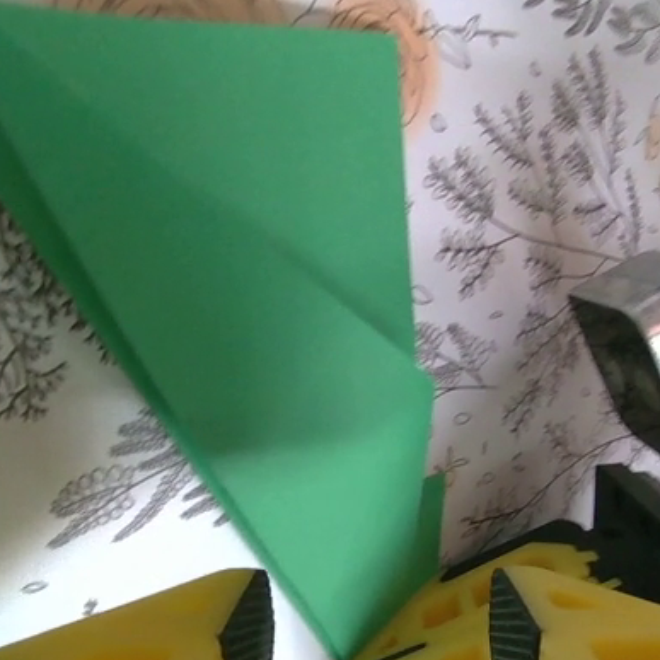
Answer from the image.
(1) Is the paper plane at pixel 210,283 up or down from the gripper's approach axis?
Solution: Up.
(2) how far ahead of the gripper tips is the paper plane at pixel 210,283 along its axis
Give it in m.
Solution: 0.032 metres.
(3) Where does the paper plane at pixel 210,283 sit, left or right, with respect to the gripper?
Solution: Left.
